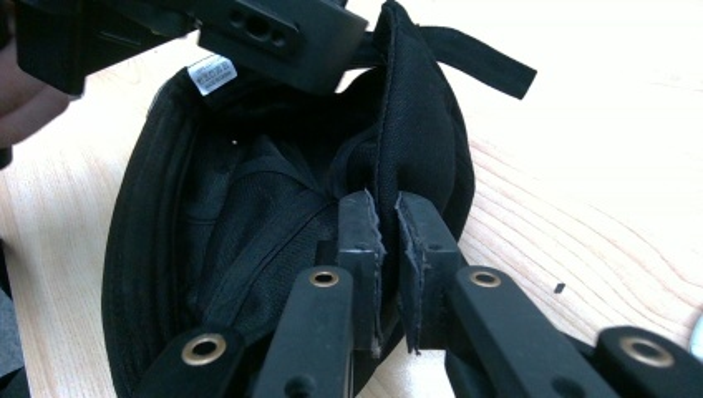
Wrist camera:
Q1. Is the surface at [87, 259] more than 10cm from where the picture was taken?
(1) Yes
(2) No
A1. (1) Yes

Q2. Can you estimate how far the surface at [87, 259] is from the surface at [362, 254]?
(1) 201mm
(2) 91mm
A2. (1) 201mm

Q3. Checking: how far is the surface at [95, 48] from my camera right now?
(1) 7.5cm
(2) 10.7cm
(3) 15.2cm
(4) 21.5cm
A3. (2) 10.7cm

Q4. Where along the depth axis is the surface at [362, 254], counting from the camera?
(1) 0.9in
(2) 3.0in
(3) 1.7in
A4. (2) 3.0in

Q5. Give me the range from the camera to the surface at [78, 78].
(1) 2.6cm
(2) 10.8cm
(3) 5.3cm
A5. (2) 10.8cm

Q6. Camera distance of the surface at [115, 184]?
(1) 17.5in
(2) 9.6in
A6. (2) 9.6in

